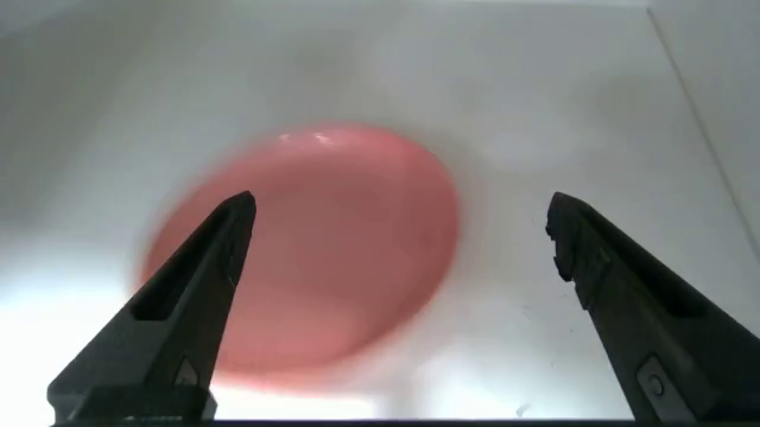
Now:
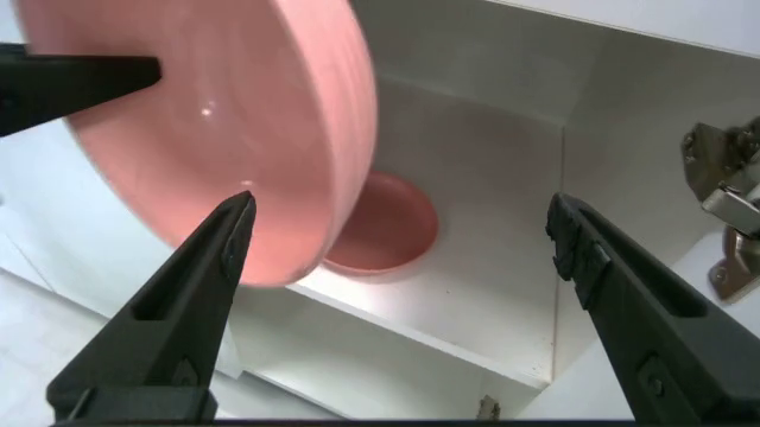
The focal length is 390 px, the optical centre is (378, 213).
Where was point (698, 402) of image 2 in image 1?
on the gripper
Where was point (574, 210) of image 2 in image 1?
on the gripper
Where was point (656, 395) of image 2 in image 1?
on the gripper
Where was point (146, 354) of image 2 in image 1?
on the gripper
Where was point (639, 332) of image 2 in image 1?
on the gripper
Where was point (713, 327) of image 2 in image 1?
on the gripper
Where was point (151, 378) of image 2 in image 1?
on the gripper
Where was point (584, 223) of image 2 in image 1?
on the gripper
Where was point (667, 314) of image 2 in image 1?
on the gripper
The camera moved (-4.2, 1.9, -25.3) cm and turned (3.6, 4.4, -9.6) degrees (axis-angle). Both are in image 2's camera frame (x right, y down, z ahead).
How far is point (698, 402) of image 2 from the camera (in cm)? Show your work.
Same point in image 1: it moves with the camera, so can't triangulate
Depth: about 6.3 cm
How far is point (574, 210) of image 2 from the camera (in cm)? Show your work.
Same point in image 1: it moves with the camera, so can't triangulate
Depth: about 10.8 cm
